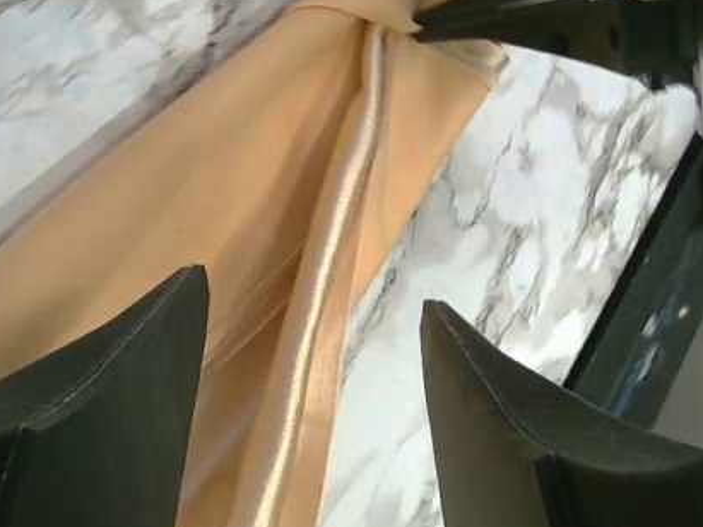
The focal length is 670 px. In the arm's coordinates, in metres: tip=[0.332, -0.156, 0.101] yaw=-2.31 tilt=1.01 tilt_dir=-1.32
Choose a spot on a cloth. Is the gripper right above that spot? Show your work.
Cloth: at (281, 177)
Going straight down, the gripper lands at: (171, 280)
Offset right in the picture ~ 0.044 m
Offset up in the picture ~ 0.031 m
Picture right, in the arm's axes = (cos(yaw), sin(yaw)) = (cos(-2.31), sin(-2.31)) = (-0.674, -0.739)
Picture up, in the arm's axes = (-sin(yaw), cos(yaw)) = (0.739, -0.674)
Move = offset right * picture right + offset up * picture up = 0.044 * (-0.674, -0.739) + 0.031 * (0.739, -0.674) = (-0.007, -0.053) m
Target = tip + move = (0.332, -0.156) + (-0.007, -0.053) = (0.325, -0.209) m
Length of the move = sqrt((-0.007)**2 + (-0.053)**2) = 0.053 m
Lined up (within 0.02 m)? 0.053 >= 0.02, so no
